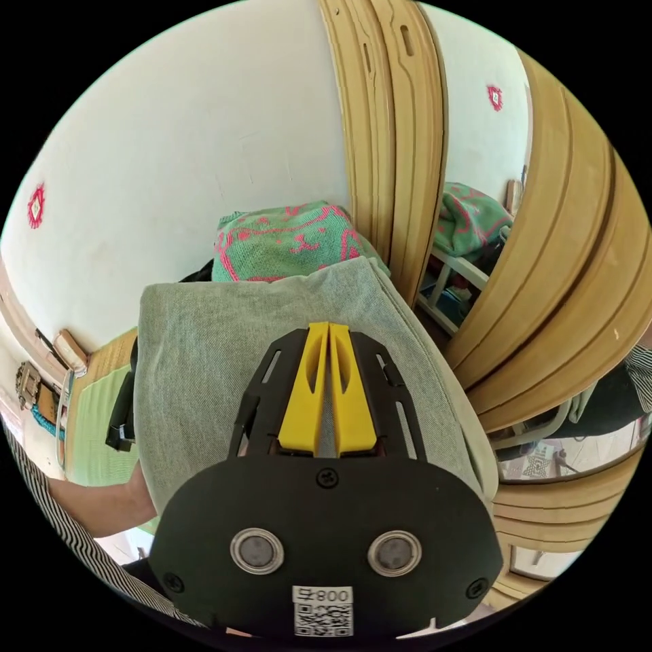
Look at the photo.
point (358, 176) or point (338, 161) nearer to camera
point (358, 176)
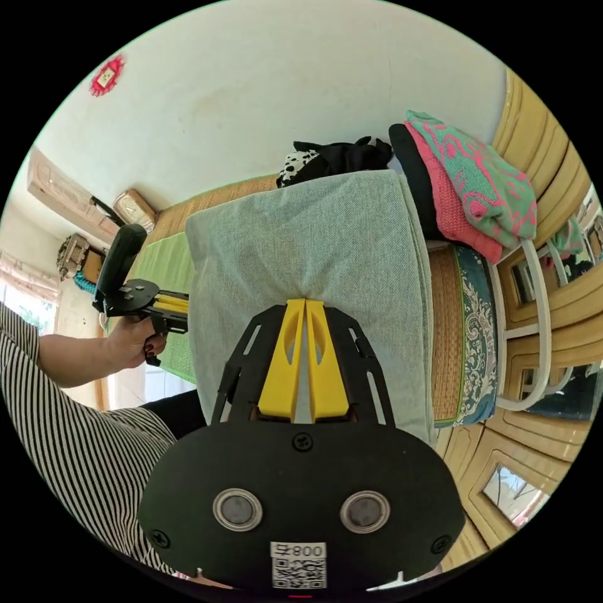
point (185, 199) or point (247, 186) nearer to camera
point (247, 186)
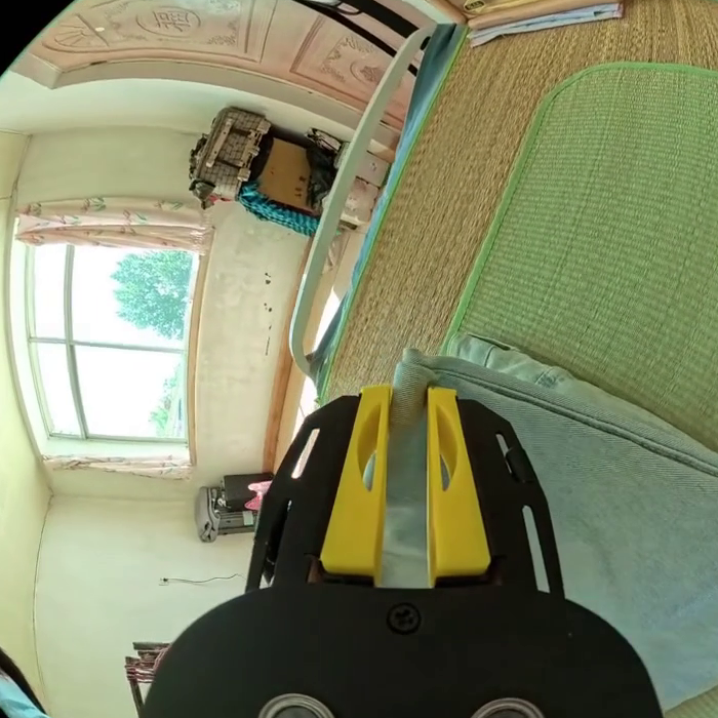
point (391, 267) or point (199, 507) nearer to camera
point (391, 267)
